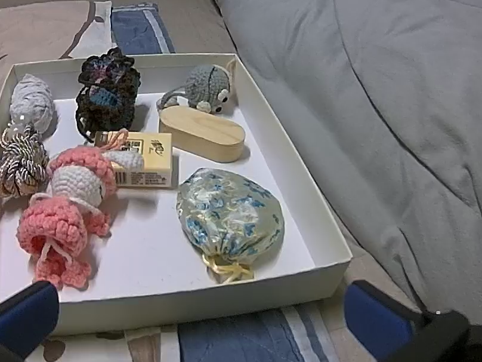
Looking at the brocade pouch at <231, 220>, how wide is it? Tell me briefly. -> Close to 91 millimeters.
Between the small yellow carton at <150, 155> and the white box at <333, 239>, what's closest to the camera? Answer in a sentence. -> I'd say the white box.
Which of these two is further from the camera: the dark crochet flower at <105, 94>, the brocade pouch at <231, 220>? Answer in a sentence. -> The dark crochet flower is the farther one.
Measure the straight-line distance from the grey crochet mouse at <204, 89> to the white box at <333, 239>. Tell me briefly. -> 230 millimeters
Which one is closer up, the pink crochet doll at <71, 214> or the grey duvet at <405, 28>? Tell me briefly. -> Going with the pink crochet doll.
